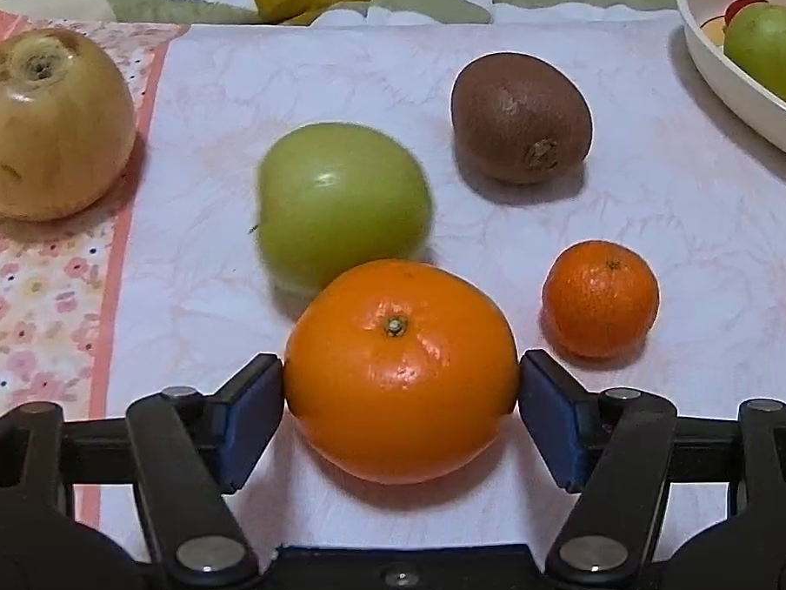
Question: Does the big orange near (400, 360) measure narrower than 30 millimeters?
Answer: no

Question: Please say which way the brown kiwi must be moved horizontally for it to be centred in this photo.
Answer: left

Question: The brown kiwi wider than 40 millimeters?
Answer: yes

